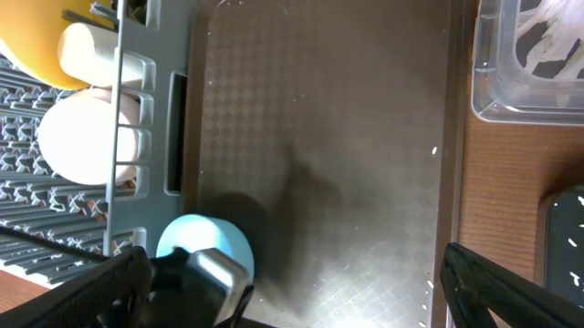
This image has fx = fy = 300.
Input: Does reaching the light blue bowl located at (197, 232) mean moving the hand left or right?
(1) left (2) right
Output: 1
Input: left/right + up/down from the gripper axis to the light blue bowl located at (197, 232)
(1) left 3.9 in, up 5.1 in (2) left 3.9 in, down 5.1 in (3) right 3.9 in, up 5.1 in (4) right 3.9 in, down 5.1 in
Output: 2
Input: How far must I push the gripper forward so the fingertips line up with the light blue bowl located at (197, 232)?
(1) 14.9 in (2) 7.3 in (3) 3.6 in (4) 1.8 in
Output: 2
